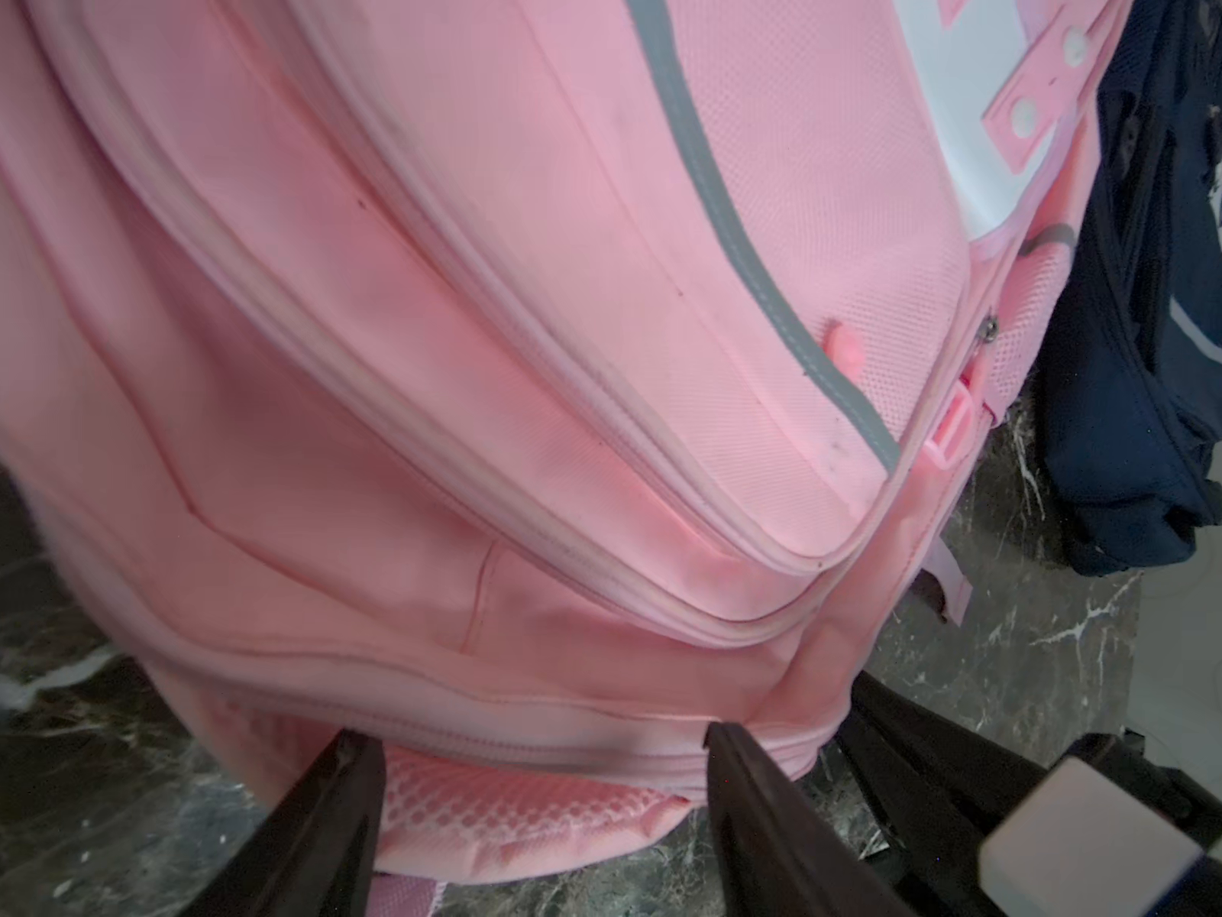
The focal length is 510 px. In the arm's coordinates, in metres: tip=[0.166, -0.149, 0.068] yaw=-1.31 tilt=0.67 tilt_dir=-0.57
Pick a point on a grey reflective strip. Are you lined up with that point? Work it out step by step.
Grey reflective strip: at (666, 52)
Going straight down, the gripper lands at: (525, 728)
Error right in the image ≈ 0.020 m
Error up in the image ≈ 0.118 m
Image right, in the arm's axes = (cos(yaw), sin(yaw)) = (cos(-1.31), sin(-1.31)) = (0.258, -0.966)
Image up, in the arm's axes = (-sin(yaw), cos(yaw)) = (0.966, 0.258)
Move = error right * image right + error up * image up = 0.020 * (0.258, -0.966) + 0.118 * (0.966, 0.258) = (0.119, 0.011) m
Goal = tip + move = (0.166, -0.149) + (0.119, 0.011) = (0.285, -0.138) m
Length of the move = sqrt(0.119^2 + 0.011^2) = 0.120 m
Lined up (within 0.02 m)? 0.120 >= 0.02, so no
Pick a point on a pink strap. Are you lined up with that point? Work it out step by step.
Pink strap: at (941, 565)
Going straight down, the gripper lands at: (525, 728)
Error right in the image ≈ 0.292 m
Error up in the image ≈ -0.015 m (measured in the arm's xy plane; from this camera angle, the point appears above the landing spot)
Image right, in the arm's axes = (cos(yaw), sin(yaw)) = (cos(-1.31), sin(-1.31)) = (0.258, -0.966)
Image up, in the arm's axes = (-sin(yaw), cos(yaw)) = (0.966, 0.258)
Move = error right * image right + error up * image up = 0.292 * (0.258, -0.966) + (-0.015) * (0.966, 0.258) = (0.061, -0.286) m
Goal = tip + move = (0.166, -0.149) + (0.061, -0.286) = (0.227, -0.435) m
Length of the move = sqrt(0.061^2 + (-0.286)^2) = 0.292 m
Lined up (within 0.02 m)? 0.292 >= 0.02, so no
